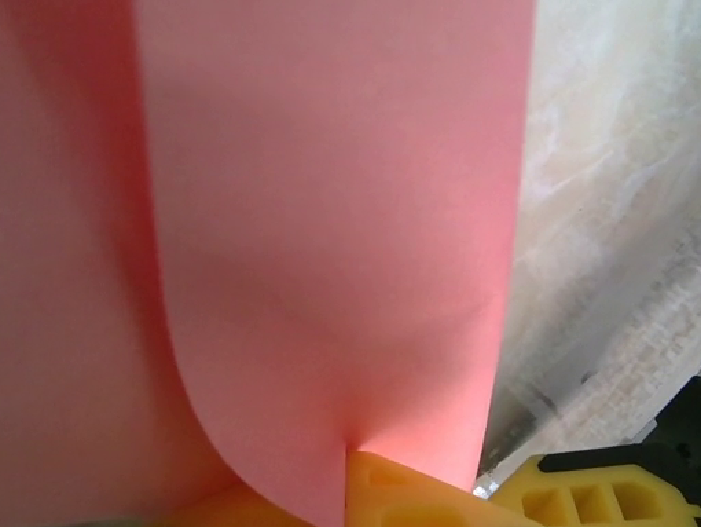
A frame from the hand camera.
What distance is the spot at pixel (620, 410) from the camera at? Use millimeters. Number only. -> 326
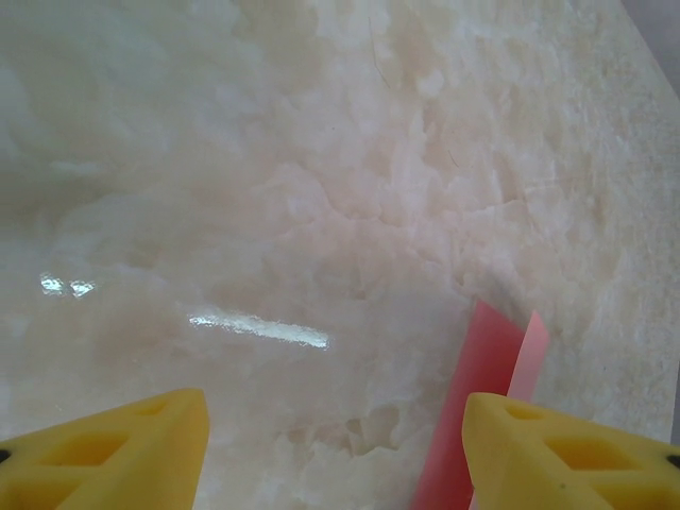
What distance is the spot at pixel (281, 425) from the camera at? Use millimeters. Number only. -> 198
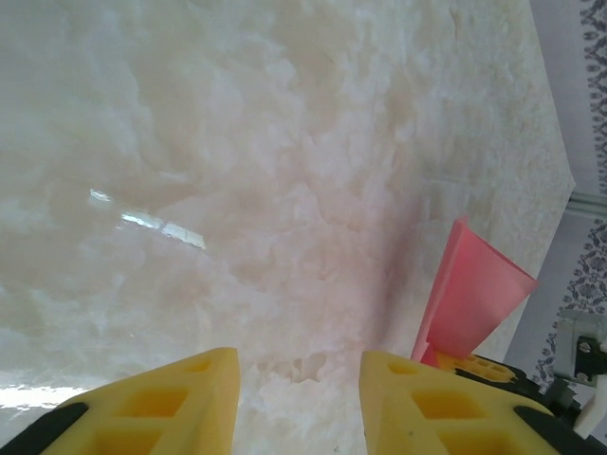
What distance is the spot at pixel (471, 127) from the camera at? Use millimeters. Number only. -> 381
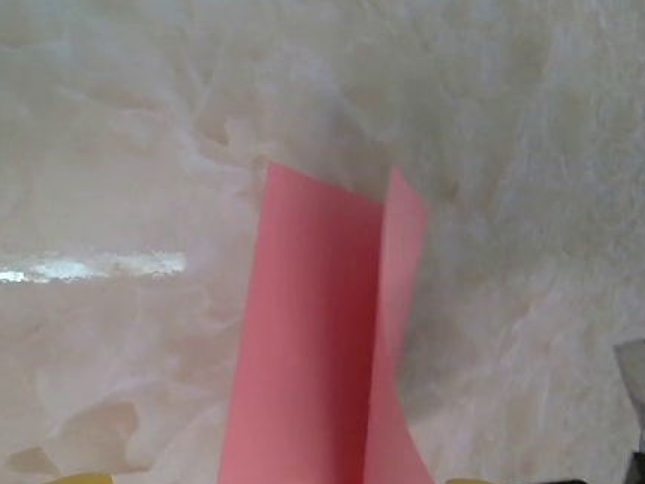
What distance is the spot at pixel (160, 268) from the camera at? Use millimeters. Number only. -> 185
